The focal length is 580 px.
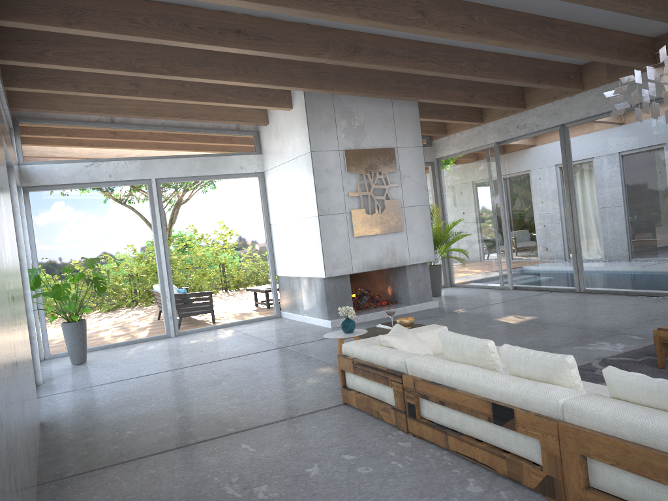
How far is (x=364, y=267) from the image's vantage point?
9.03 meters

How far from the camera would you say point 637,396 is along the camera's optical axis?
2565 mm

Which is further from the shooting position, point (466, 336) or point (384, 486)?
point (466, 336)

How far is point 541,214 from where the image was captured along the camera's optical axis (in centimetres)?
999

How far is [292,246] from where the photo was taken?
976 cm

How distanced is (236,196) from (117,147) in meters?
2.12

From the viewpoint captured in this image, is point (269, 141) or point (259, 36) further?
point (269, 141)

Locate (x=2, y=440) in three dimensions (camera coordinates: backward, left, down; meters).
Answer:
(-2.29, 1.31, 0.75)

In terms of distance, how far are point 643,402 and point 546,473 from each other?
617 mm

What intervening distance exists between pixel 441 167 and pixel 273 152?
12.9ft

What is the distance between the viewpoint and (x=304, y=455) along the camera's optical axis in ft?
12.5

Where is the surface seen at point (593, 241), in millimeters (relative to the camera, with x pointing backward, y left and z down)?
(-9092, -4086, -138)

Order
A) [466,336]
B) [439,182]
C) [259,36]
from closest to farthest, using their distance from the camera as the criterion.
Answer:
1. [466,336]
2. [259,36]
3. [439,182]

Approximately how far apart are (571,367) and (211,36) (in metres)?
5.05

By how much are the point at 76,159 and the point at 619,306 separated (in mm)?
8365

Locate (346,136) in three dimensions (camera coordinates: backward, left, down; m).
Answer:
(-8.94, -0.19, -1.77)

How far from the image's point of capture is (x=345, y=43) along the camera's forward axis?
6.95m

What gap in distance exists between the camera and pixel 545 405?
284 cm

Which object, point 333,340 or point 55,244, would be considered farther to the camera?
point 55,244

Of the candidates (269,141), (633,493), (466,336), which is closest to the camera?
(633,493)

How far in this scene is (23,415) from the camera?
3.50 meters

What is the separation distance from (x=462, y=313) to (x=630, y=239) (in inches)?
105

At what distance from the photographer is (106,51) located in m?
6.86
